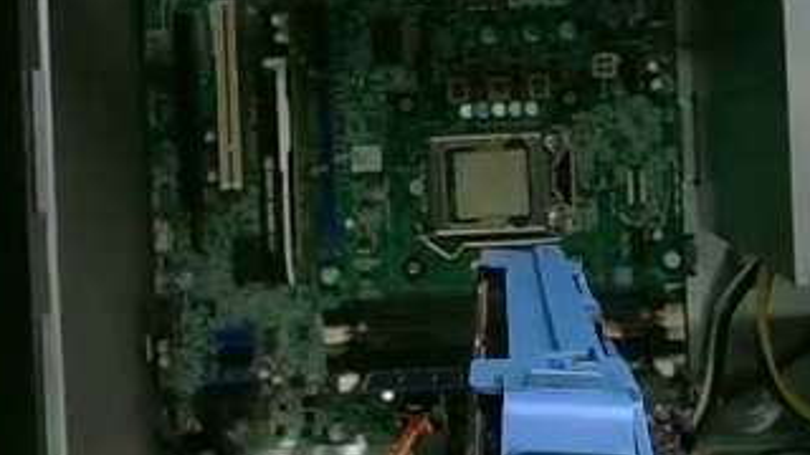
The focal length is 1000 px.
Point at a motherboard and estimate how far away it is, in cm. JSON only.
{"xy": [375, 115], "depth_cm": 45.8}
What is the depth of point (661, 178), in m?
0.46
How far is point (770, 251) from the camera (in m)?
0.35
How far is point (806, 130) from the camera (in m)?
0.32
